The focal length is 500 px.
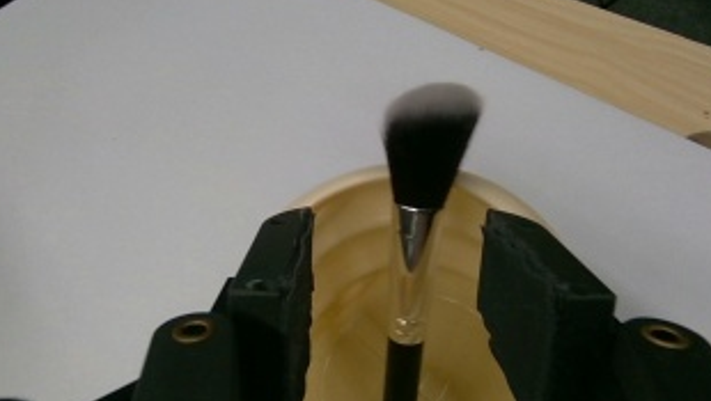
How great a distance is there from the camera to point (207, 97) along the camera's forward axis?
13.54 inches

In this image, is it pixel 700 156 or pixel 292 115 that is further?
pixel 292 115

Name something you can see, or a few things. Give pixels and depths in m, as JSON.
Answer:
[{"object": "brush", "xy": [430, 147], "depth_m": 0.131}]

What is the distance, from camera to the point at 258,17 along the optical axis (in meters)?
0.39

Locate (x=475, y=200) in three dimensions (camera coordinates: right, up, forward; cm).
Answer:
(3.6, 0.0, 14.9)

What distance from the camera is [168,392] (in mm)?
57

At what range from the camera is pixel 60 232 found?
0.30 m

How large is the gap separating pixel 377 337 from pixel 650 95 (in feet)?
0.74

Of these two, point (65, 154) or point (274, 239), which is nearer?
point (274, 239)

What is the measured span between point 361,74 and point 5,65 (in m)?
0.31

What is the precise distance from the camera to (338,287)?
0.654 ft

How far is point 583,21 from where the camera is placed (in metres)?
0.35

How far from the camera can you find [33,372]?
9.78 inches

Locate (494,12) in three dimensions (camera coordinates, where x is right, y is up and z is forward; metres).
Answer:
(0.103, 0.140, 0.373)

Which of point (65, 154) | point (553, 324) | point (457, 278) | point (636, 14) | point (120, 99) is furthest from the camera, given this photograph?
point (636, 14)

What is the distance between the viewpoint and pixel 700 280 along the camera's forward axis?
215mm

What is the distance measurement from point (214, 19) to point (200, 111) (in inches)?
3.98

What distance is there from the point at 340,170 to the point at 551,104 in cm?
12.6
